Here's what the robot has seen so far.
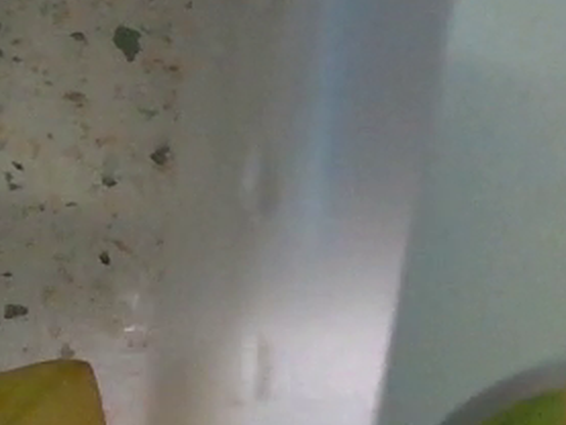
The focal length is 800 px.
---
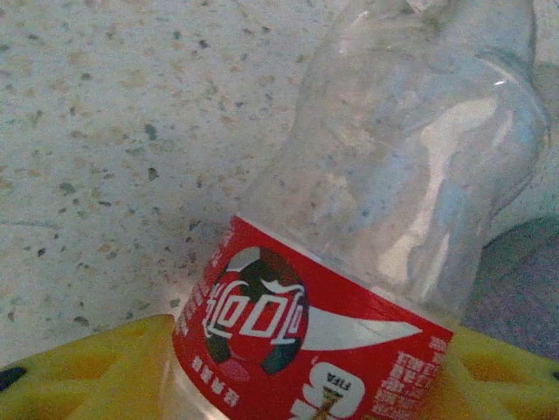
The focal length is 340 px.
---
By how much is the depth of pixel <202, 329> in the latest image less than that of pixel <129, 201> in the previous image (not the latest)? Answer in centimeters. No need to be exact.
5 cm.
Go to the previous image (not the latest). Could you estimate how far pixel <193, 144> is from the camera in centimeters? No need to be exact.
Roughly 11 cm.
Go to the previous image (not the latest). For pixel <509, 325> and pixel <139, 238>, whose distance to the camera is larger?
Pixel <139, 238>.
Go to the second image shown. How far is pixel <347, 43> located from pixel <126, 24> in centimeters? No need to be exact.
Roughly 7 cm.
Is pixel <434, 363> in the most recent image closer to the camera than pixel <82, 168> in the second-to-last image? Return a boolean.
True
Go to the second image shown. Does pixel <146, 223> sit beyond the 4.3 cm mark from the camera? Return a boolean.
True
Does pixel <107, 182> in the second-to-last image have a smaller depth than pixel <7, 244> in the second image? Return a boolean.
False
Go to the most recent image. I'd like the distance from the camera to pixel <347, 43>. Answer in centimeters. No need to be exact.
Roughly 11 cm.
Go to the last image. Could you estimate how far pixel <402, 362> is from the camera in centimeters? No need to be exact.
Roughly 6 cm.
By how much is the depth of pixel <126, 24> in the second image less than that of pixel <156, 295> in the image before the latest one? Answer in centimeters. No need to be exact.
3 cm.
